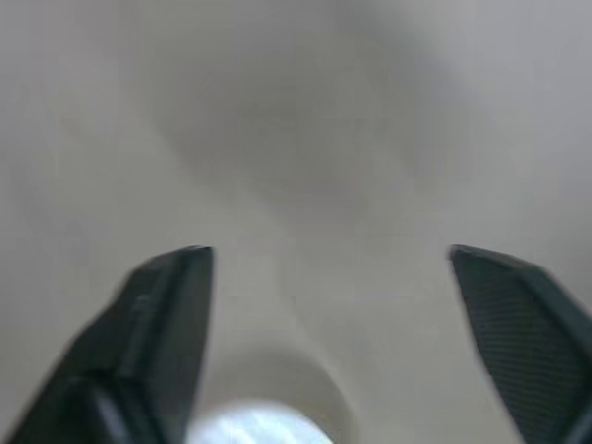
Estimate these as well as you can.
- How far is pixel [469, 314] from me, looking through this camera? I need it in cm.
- roughly 9.2 centimetres
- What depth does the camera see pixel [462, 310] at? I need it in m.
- roughly 0.101 metres
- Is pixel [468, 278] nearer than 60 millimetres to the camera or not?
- no
